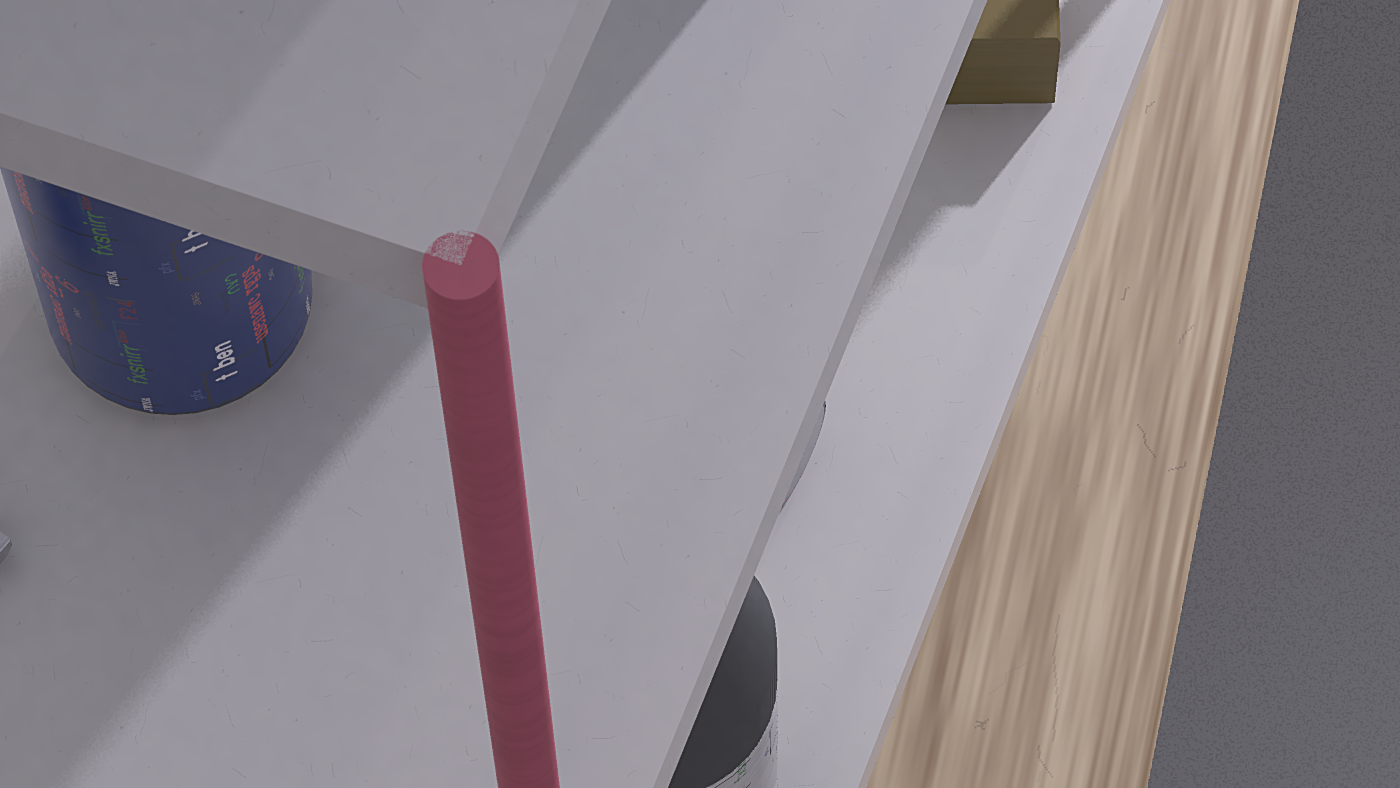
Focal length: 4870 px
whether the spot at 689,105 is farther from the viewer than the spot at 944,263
nope
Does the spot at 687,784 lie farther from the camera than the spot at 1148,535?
nope
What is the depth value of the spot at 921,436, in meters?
Depth: 1.29 m.
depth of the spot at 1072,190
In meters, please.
Looks like 1.32 m.
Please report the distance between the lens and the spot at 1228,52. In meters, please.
Approximately 1.36 m.
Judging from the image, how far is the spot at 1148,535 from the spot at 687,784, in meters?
roughly 0.22 m
